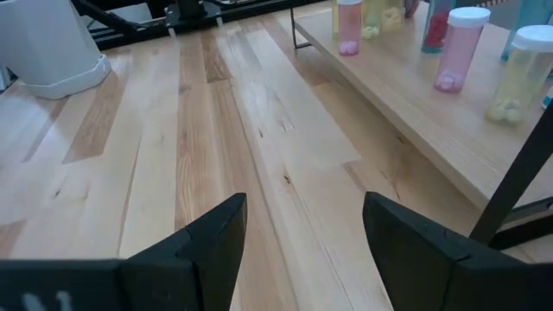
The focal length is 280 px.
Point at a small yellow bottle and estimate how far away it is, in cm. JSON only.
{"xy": [529, 67], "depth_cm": 17.6}
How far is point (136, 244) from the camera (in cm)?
22.3
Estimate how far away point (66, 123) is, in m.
0.39
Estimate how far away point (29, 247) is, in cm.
23.5
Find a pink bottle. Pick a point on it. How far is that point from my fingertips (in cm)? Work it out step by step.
Where the fingertips would meet: pixel (308, 205), depth ≈ 10.9 cm
Pink bottle: pixel (344, 34), depth ≈ 31.2 cm
Ahead = object depth - fingertip depth = 31.2 - 10.9 = 20.3 cm
Right of the fingertips ≈ 6.0 cm
Down from the fingertips ≈ -15.5 cm
Straight-line distance = √(ahead² + right² + down²) = √(20.3² + 6.0² + (-15.5)²) = 26.2 cm
